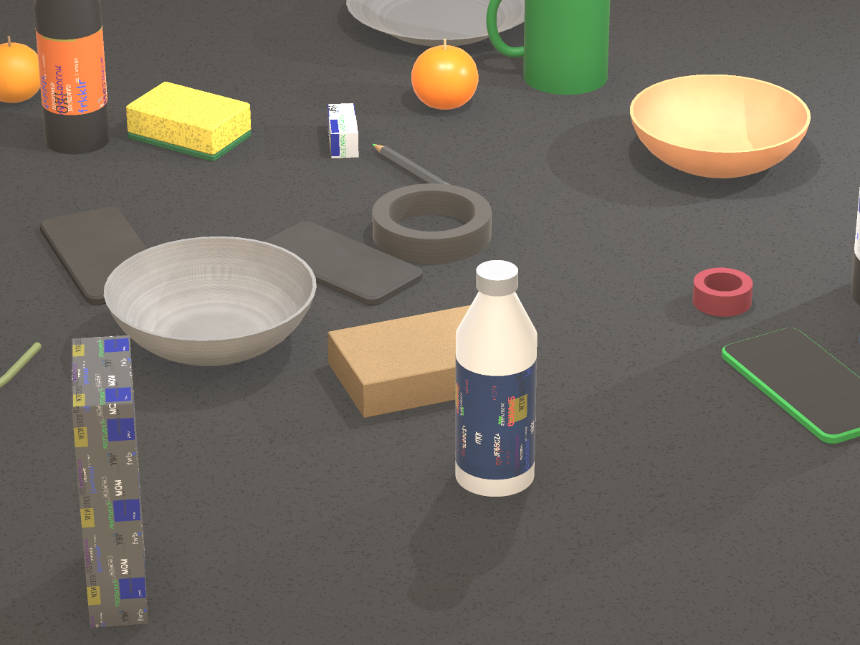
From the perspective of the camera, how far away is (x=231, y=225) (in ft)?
7.61

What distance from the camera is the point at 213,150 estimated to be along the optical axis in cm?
241.9

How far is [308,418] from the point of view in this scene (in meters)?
2.04

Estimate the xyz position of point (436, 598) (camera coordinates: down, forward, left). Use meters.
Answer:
(0.192, 1.841, -0.004)

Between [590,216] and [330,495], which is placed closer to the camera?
[330,495]

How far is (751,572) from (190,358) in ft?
1.59

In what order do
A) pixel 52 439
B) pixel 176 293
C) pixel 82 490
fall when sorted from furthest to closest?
pixel 176 293, pixel 52 439, pixel 82 490

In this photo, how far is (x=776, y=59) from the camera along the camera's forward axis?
8.585 feet

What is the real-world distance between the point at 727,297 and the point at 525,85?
1.549 ft

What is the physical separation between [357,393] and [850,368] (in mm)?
395

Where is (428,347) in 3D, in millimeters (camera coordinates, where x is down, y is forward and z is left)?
(19, 2077, 1)

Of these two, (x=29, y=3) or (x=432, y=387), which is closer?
(x=432, y=387)

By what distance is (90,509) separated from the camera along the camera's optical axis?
176.4 cm

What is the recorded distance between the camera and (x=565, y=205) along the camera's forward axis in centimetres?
234.9

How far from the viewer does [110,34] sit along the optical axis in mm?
2671

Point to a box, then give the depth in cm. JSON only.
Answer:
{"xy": [398, 361], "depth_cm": 205.8}

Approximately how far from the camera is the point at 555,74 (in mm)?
2538

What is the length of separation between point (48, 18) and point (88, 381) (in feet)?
2.32
